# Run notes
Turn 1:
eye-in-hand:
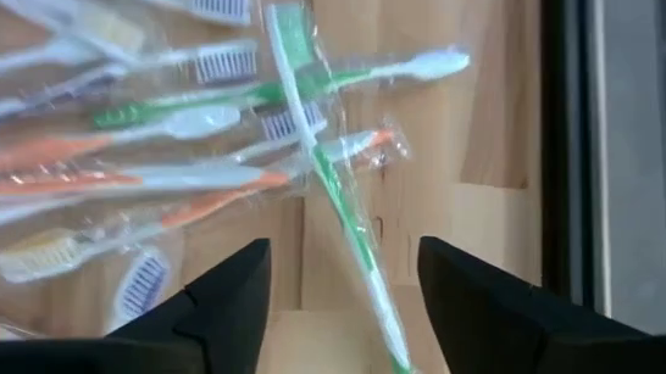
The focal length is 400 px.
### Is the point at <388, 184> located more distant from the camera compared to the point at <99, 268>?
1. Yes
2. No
1

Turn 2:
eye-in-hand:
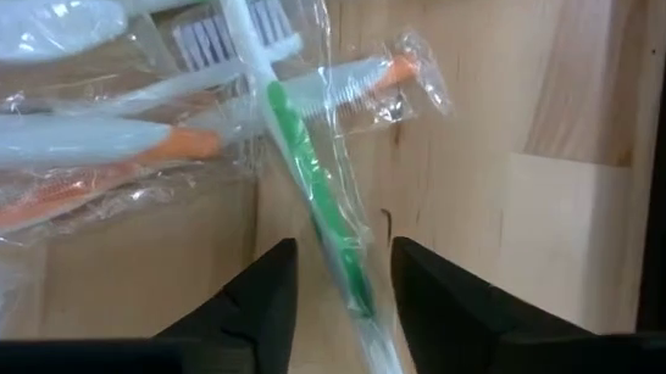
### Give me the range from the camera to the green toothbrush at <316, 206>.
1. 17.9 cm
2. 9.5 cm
2

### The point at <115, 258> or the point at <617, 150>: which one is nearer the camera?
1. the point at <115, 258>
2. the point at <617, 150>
1

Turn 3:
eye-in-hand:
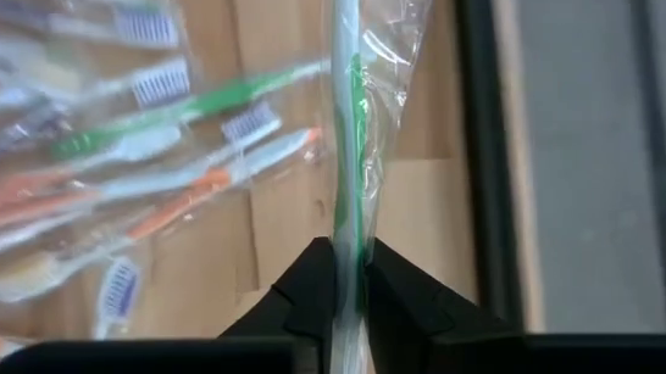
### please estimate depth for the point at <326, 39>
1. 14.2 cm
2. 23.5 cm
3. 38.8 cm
2

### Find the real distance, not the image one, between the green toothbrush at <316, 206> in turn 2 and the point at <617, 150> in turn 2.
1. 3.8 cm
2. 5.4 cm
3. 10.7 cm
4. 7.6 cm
3

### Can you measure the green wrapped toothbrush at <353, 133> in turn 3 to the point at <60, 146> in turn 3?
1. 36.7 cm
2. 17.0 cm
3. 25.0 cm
2

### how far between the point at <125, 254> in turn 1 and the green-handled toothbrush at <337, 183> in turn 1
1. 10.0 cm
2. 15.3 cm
1

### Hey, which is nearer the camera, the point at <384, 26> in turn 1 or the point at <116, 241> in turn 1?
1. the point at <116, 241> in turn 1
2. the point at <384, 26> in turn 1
1

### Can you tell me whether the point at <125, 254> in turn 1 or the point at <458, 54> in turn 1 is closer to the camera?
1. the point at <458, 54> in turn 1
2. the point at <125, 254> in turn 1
2

